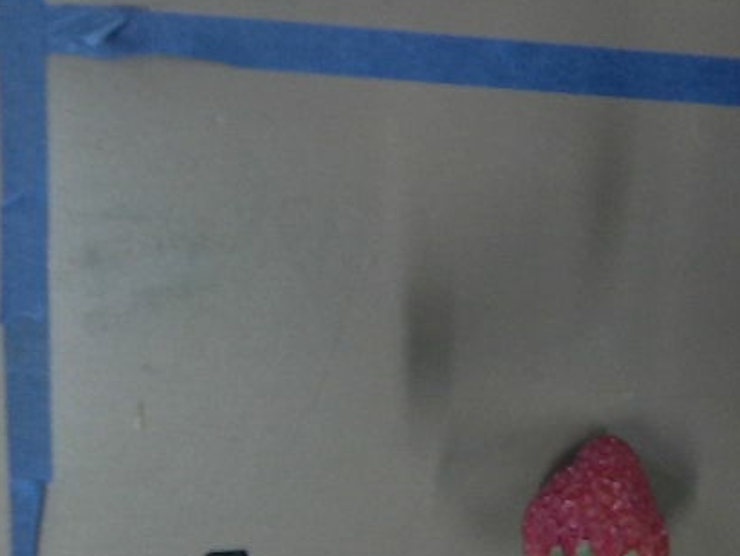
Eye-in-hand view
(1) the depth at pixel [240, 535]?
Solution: 0.205 m
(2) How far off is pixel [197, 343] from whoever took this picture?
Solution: 0.192 m
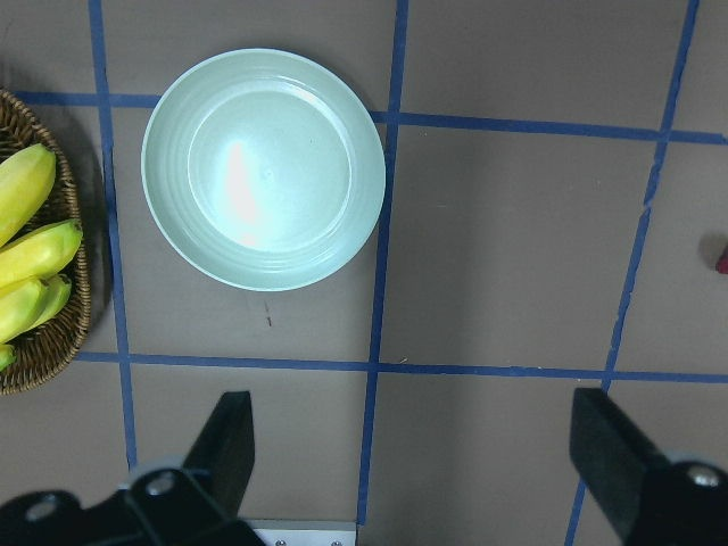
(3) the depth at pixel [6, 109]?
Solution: 0.410 m
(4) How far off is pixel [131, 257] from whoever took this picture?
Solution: 0.475 m
